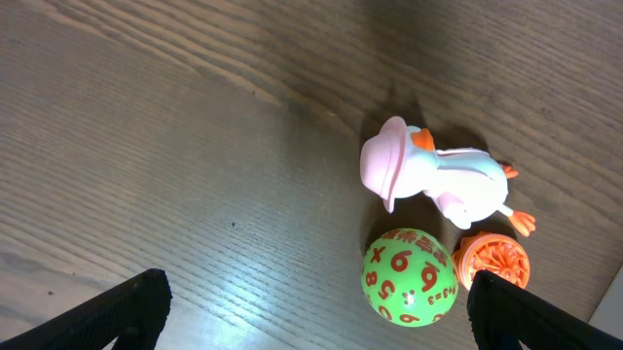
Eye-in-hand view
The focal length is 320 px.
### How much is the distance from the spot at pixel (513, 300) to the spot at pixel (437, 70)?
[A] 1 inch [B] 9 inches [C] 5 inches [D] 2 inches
[B] 9 inches

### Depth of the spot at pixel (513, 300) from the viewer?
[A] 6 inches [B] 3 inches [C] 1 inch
[B] 3 inches

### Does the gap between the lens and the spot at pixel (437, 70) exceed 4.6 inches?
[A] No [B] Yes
[B] Yes

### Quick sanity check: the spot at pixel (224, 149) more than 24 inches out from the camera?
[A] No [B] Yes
[A] No

